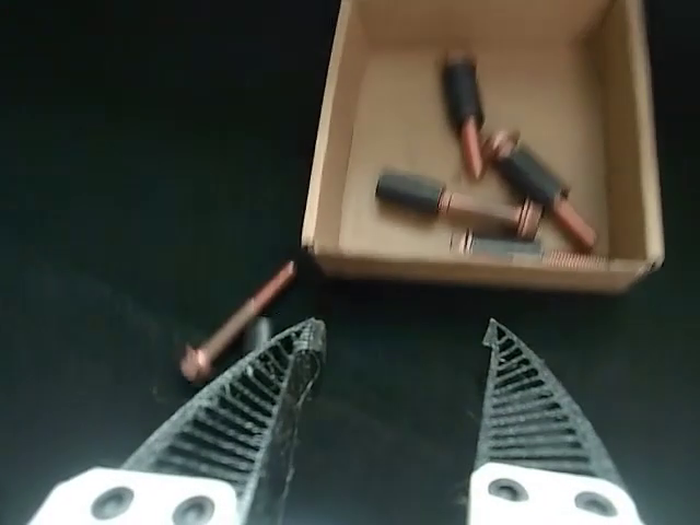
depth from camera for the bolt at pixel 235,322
Around 25.3 cm
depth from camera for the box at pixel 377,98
Around 30.2 cm
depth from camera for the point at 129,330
Around 27.0 cm
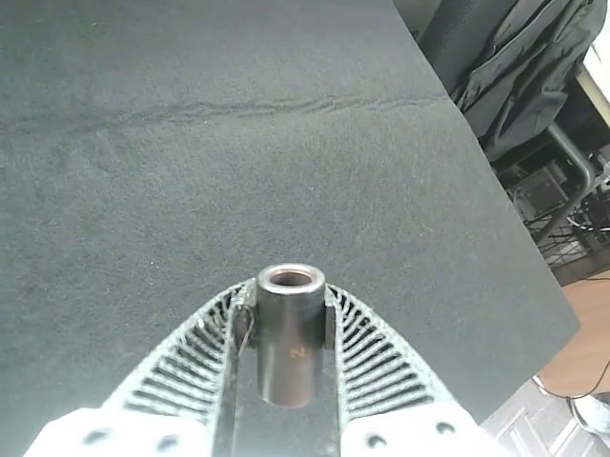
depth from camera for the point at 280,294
Around 12.1 cm
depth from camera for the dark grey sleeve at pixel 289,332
Around 12.4 cm
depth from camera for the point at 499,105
Around 90.8 cm
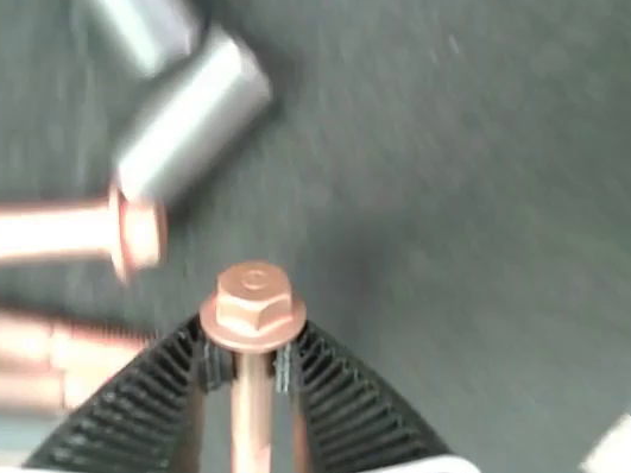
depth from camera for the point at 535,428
Around 21.7 cm
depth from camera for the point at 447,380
Around 19.5 cm
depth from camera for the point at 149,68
Around 11.8 cm
